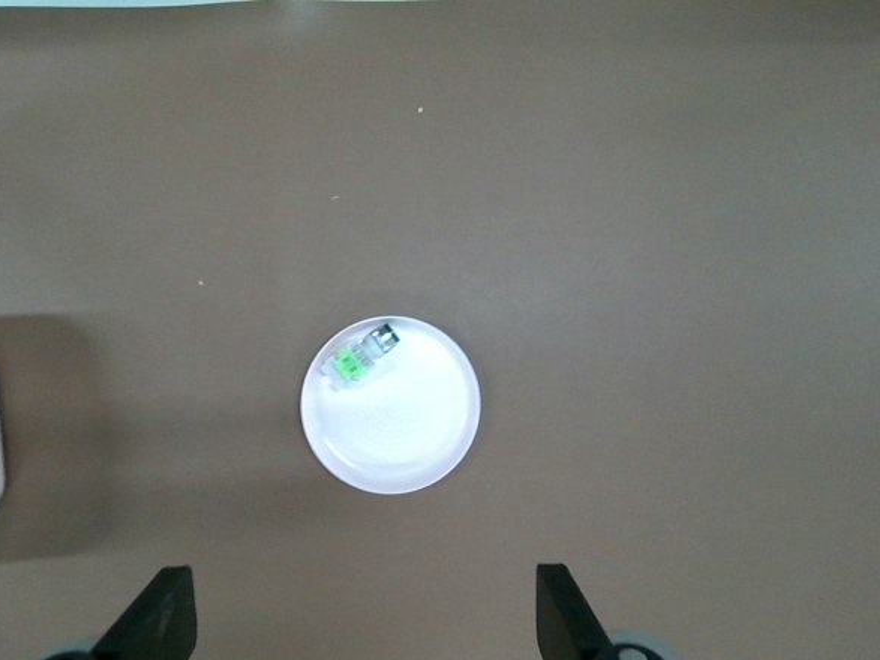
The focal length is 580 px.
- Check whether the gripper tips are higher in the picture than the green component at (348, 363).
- no
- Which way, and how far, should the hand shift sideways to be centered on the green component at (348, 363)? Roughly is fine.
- 4 centimetres left
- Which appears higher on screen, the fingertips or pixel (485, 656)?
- the fingertips
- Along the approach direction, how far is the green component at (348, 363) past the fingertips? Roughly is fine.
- approx. 43 centimetres
